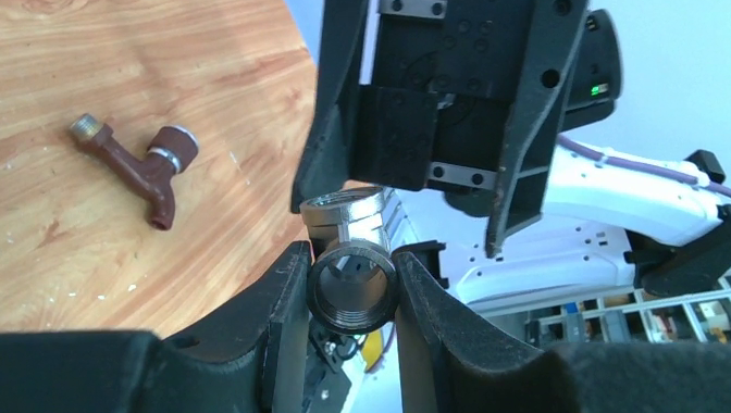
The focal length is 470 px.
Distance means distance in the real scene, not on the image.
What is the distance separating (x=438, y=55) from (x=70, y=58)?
1.019ft

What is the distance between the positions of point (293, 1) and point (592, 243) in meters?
0.605

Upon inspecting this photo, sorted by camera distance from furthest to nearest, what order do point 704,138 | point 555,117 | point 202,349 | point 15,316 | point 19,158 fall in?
point 704,138 > point 19,158 > point 15,316 > point 555,117 > point 202,349

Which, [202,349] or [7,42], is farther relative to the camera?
[7,42]

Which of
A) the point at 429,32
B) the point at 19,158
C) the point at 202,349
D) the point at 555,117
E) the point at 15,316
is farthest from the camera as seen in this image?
the point at 19,158

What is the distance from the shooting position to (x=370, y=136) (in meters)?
0.240

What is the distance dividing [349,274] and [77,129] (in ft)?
0.999

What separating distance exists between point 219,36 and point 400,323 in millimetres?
520

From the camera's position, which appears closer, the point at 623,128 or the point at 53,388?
the point at 53,388

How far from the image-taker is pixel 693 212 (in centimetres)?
39.1

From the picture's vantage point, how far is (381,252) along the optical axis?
0.128 m

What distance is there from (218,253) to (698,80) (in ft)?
2.261

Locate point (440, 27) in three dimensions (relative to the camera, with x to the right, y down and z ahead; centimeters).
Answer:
(3.6, -8.8, 23.0)

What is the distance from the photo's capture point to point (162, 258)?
39.4 cm

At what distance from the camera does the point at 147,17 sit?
450 millimetres

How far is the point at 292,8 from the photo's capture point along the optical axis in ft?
2.593

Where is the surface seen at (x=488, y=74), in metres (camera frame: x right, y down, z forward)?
(0.057, -0.062, 0.219)

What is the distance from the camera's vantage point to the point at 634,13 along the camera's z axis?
654mm

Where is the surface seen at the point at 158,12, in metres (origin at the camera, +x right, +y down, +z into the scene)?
(-0.211, -0.197, 0.467)

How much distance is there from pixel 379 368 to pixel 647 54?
587 millimetres

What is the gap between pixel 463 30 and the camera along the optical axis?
0.713 ft

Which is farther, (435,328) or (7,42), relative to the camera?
(7,42)

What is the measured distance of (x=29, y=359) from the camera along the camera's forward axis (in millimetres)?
33
